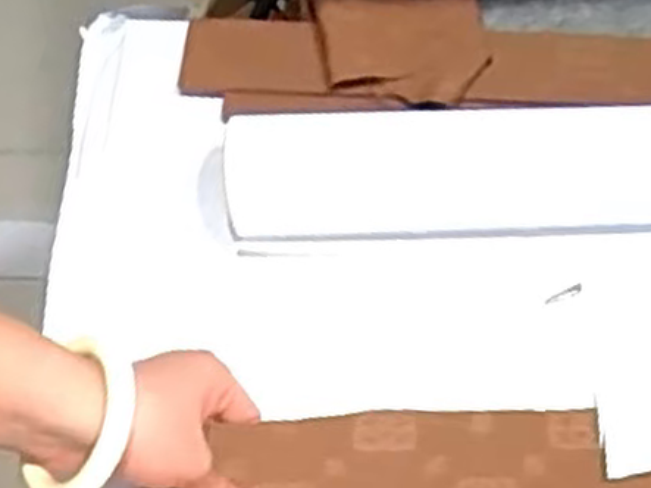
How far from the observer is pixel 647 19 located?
2.286 ft

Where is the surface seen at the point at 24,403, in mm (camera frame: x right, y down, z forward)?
(-128, 68, 479)

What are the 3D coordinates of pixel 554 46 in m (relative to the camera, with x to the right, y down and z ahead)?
(0.148, -0.128, 0.698)

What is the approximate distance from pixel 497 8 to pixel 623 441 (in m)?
0.300

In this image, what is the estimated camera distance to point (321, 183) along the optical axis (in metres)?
0.648

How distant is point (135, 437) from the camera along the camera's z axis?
0.524 m

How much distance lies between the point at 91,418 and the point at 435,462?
191mm

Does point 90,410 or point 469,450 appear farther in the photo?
point 469,450

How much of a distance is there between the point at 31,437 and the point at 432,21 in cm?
35.9

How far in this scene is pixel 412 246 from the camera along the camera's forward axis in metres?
0.645

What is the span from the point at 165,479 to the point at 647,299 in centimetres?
28.9

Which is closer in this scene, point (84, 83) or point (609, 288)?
point (609, 288)

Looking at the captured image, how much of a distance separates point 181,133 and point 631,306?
0.982 ft

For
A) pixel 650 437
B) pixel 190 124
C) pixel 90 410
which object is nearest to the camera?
pixel 90 410

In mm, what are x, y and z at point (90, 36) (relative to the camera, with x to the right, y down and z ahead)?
(-158, -140, 760)

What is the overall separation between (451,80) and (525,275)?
0.140 m

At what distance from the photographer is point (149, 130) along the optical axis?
71.4 centimetres

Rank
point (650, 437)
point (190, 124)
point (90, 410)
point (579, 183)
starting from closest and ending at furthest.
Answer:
1. point (90, 410)
2. point (650, 437)
3. point (579, 183)
4. point (190, 124)

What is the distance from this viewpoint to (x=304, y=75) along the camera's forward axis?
0.693 m

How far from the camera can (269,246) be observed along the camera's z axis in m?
0.651

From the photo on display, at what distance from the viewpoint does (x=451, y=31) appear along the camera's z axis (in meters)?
0.690

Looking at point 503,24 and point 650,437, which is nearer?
point 650,437

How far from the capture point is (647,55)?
0.687 metres
